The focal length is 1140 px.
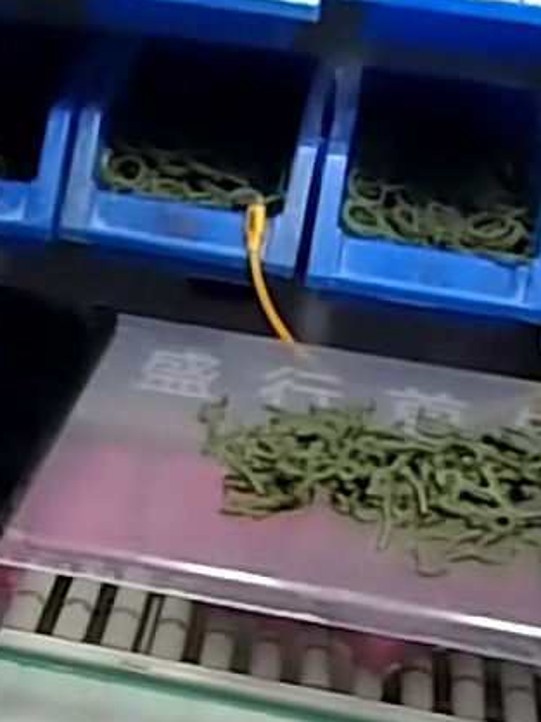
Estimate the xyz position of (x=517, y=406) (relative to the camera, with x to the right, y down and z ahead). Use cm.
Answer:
(11.4, 2.1, 54.0)

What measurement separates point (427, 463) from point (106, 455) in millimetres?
186

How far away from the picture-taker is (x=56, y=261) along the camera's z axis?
806mm

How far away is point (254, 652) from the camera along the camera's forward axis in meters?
0.53

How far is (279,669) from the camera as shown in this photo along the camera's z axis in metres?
0.52

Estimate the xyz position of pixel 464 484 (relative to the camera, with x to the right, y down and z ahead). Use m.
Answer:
(0.077, 0.050, 0.468)

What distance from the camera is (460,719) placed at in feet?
1.68

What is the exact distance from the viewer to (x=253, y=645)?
53.2 cm

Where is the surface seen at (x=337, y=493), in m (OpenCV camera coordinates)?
(0.027, 0.053, 0.461)

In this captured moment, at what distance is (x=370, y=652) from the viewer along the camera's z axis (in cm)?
52.8

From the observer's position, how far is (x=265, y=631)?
539 mm

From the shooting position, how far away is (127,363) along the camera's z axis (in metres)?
0.53

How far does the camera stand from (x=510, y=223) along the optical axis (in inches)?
23.46

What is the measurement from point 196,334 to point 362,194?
112mm
